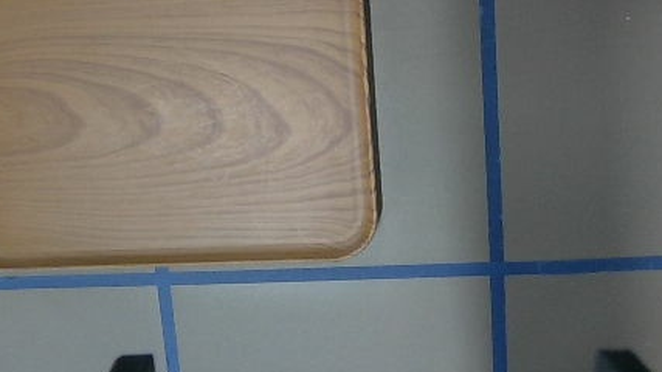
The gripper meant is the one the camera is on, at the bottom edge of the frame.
Question: How big is the sideways gap from the hand to the tray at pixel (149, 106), and which way?
Answer: left by 13.0 cm

Question: How big a vertical shift, in the gripper's own frame, aims the gripper at the tray?
Answer: up by 2.3 cm

Question: Robot self-check: advance 20 cm in gripper direction; still short of the tray?
Answer: yes

